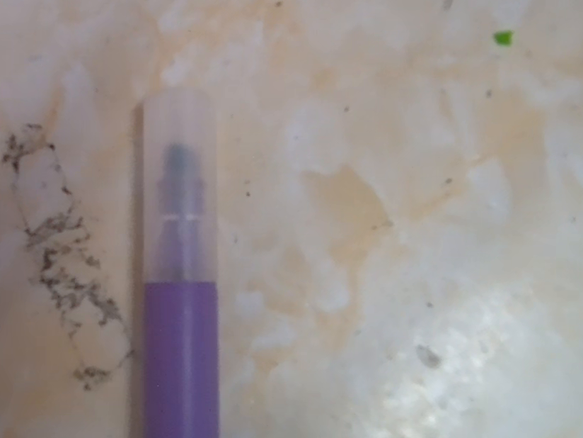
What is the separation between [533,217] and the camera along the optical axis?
0.113 meters

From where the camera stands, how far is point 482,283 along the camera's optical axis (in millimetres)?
109

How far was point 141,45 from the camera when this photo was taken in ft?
0.347

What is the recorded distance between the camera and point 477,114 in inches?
4.51

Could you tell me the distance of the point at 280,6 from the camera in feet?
0.366

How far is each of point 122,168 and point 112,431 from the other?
5.3cm

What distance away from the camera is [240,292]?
0.332ft

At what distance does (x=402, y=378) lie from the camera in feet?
0.341

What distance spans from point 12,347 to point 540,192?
0.116 metres

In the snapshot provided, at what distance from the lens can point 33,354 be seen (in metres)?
0.092

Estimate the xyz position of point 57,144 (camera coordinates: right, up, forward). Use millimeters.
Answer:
(-52, 16, 100)

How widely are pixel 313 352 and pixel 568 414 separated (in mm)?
50

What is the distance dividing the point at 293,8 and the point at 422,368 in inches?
3.04

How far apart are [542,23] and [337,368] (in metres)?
0.082

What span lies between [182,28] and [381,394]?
0.280 feet

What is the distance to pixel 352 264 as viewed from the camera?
10.6 centimetres

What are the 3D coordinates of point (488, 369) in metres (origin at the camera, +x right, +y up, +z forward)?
(0.038, -0.029, 0.107)

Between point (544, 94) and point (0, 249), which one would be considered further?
point (544, 94)

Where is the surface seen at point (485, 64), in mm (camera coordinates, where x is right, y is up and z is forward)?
(39, 30, 116)

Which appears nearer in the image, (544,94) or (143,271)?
(143,271)
